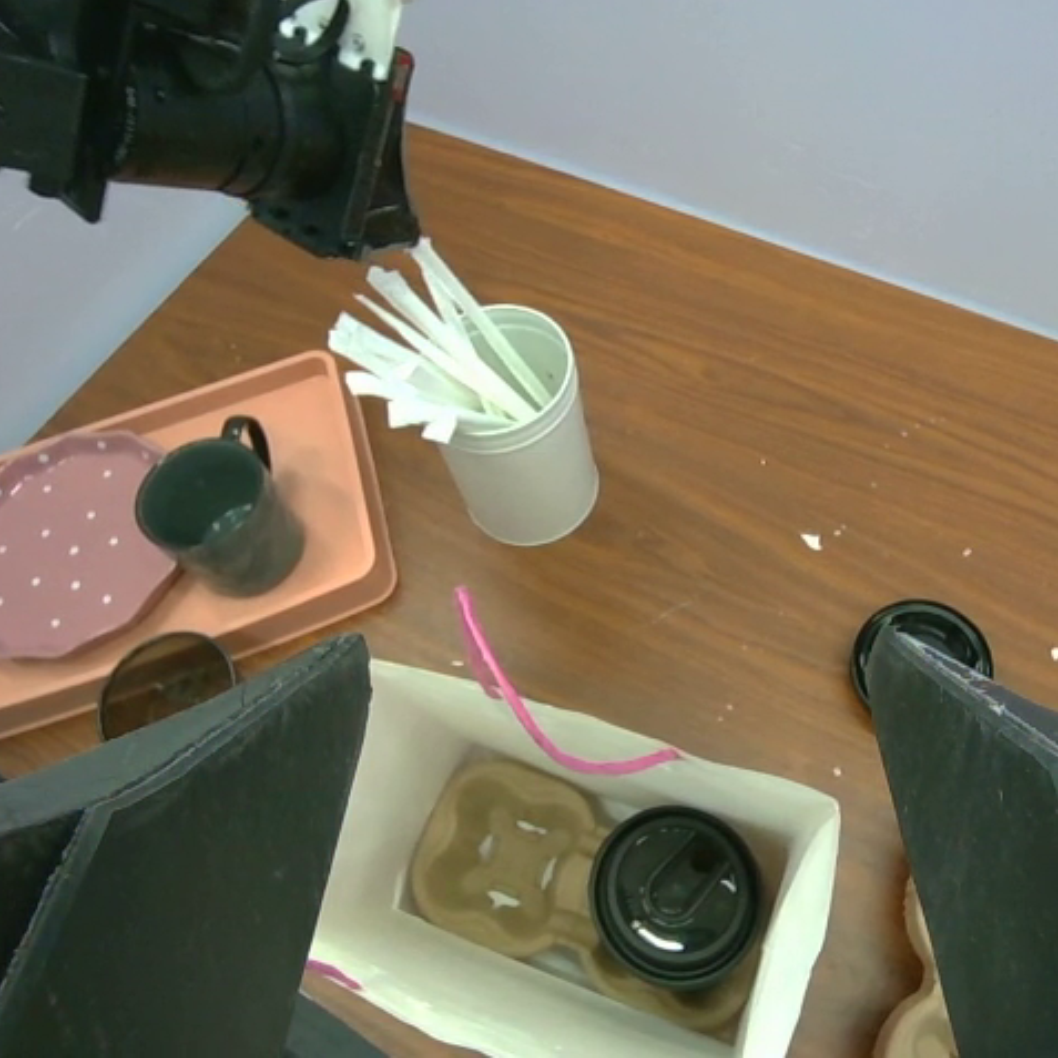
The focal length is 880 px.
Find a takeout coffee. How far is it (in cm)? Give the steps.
Position in the image: (677, 892)
Edges: (675, 806), (675, 990)
Size in the image = 990 - 806 = 184 px
Real size ≈ 8.7 cm
Depth = focal length * real size / size in the image = 880 * 8.7 / 184 = 41.6 cm
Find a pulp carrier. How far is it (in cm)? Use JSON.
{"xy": [495, 848], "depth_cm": 57.3}
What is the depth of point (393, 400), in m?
0.492
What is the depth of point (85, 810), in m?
0.073
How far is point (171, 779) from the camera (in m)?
0.084
